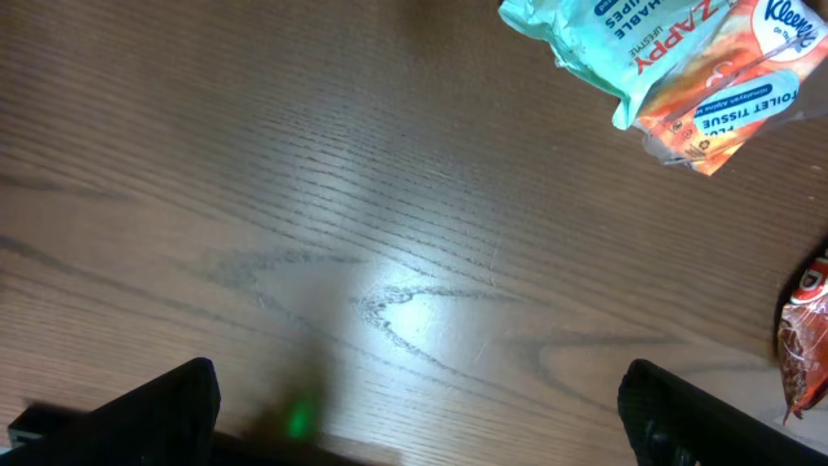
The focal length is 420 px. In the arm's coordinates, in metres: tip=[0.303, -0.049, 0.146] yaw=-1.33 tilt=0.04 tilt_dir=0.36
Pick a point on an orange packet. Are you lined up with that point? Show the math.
Orange packet: pixel (734, 88)
Spot straight below the gripper: (419, 179)
Offset right in the picture ~ 0.139 m
Offset up in the picture ~ 0.055 m
Picture right, in the arm's axes = (cos(yaw), sin(yaw)) = (cos(-1.33), sin(-1.33)) = (0.238, -0.971)
Picture up, in the arm's axes = (-sin(yaw), cos(yaw)) = (0.971, 0.238)
Move = offset right * picture right + offset up * picture up = 0.139 * (0.238, -0.971) + 0.055 * (0.971, 0.238) = (0.086, -0.122) m
Target = tip + move = (0.303, -0.049) + (0.086, -0.122) = (0.389, -0.171) m
Distance to move = sqrt(0.086**2 + (-0.122)**2) = 0.149 m
Lined up (within 0.02 m)? 0.149 >= 0.02, so no
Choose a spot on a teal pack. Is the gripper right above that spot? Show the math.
Teal pack: pixel (622, 40)
Spot straight below the gripper: (419, 179)
Offset right in the picture ~ 0.083 m
Offset up in the picture ~ 0.073 m
Picture right, in the arm's axes = (cos(yaw), sin(yaw)) = (cos(-1.33), sin(-1.33)) = (0.238, -0.971)
Picture up, in the arm's axes = (-sin(yaw), cos(yaw)) = (0.971, 0.238)
Move = offset right * picture right + offset up * picture up = 0.083 * (0.238, -0.971) + 0.073 * (0.971, 0.238) = (0.091, -0.063) m
Target = tip + move = (0.303, -0.049) + (0.091, -0.063) = (0.394, -0.112) m
Distance to move = sqrt(0.091**2 + (-0.063)**2) = 0.111 m
Lined up (within 0.02 m)? 0.111 >= 0.02, so no
